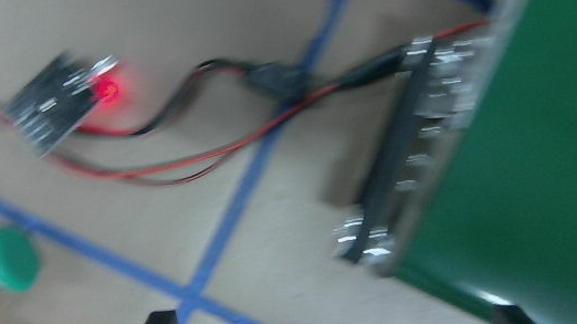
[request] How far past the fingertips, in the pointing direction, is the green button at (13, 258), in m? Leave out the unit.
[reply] 0.123
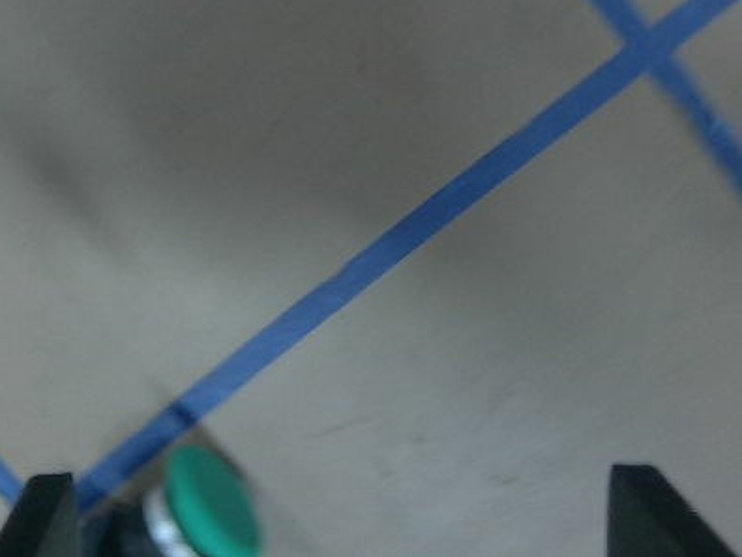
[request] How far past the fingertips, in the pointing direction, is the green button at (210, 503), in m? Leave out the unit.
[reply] 0.083
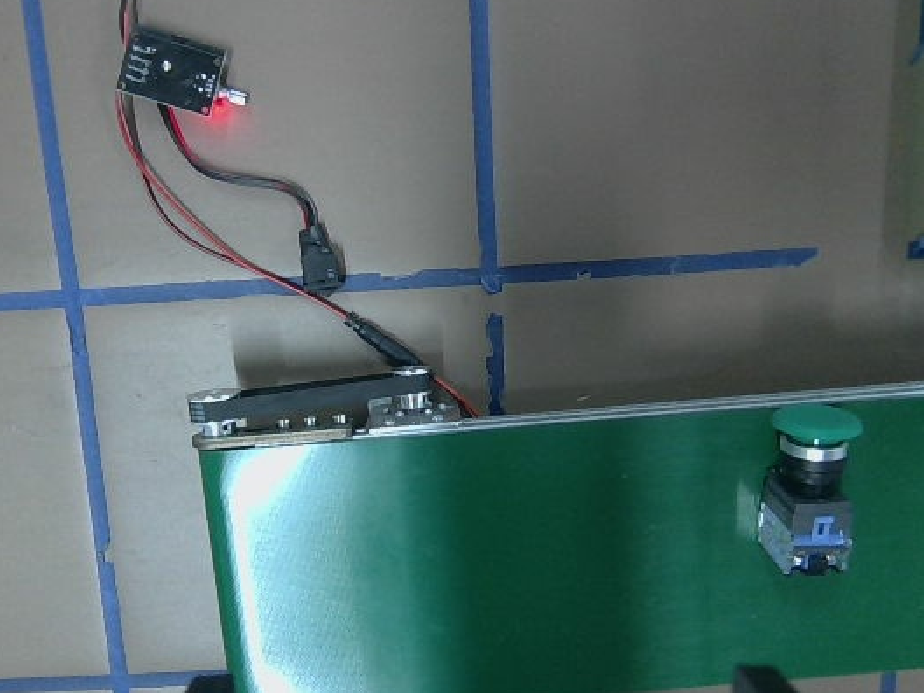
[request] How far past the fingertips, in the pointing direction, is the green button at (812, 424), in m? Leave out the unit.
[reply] 0.239
